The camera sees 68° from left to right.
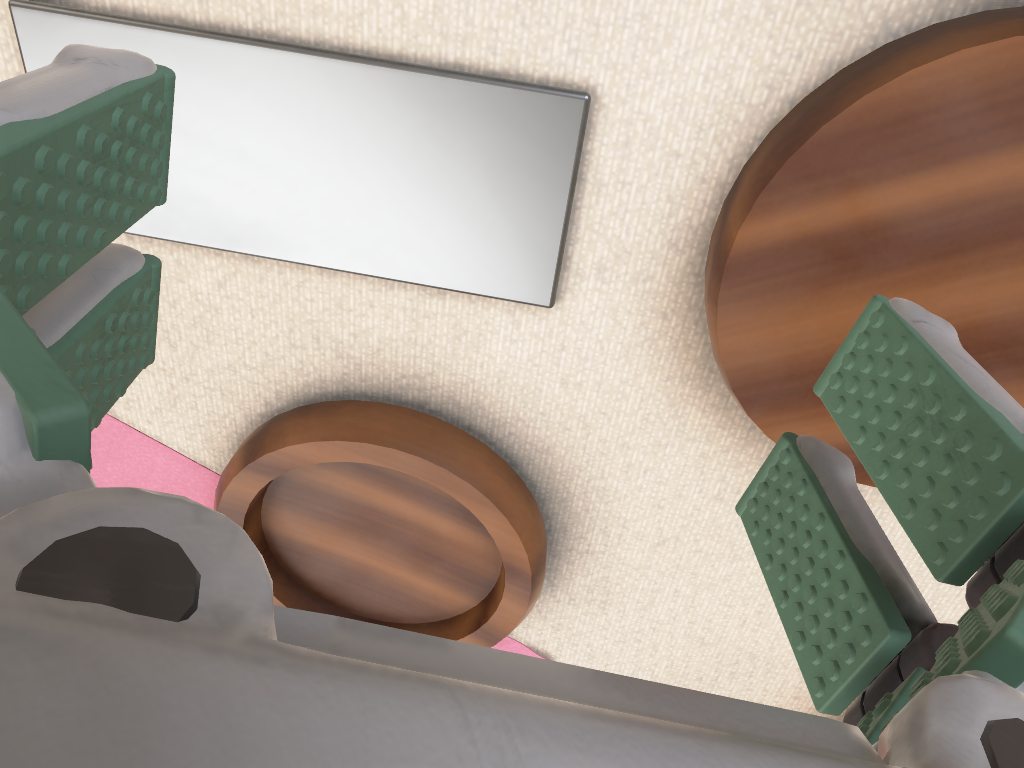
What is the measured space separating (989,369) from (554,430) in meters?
0.181

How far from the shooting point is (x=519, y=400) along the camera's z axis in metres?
0.357

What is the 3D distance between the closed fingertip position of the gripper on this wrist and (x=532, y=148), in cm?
17.3

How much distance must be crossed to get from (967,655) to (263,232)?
12.01 inches

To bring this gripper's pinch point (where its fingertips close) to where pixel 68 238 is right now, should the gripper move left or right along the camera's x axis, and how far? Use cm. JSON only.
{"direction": "left", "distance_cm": 5.0}

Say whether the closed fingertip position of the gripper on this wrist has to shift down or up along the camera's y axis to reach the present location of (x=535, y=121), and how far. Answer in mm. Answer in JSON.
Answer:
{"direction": "up", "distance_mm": 86}

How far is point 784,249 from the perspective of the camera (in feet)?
0.885

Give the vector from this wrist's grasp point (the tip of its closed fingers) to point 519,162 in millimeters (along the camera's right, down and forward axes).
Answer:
(4, -74, 158)

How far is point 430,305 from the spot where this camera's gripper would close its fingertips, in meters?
0.210

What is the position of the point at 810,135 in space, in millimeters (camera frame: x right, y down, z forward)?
(98, -82, 247)

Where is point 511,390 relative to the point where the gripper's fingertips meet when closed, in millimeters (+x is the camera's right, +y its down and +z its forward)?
(1, 13, 226)

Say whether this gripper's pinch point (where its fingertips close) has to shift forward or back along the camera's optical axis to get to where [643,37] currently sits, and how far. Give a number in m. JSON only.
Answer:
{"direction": "forward", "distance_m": 0.132}

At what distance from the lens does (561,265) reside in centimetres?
31.0

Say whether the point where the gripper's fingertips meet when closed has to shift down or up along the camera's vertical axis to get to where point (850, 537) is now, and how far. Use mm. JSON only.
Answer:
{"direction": "down", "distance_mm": 34}

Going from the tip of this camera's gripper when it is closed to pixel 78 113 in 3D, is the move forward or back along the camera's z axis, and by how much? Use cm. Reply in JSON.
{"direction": "back", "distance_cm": 4.5}

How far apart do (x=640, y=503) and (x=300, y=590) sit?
203mm

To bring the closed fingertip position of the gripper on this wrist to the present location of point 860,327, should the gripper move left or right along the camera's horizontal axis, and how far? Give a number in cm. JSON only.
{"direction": "right", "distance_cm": 5.9}

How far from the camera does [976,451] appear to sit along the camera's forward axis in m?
0.097

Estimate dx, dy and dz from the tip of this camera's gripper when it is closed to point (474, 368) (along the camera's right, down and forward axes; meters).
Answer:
(-0.016, 0.003, 0.221)

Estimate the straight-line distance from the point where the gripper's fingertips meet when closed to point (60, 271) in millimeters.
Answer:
66
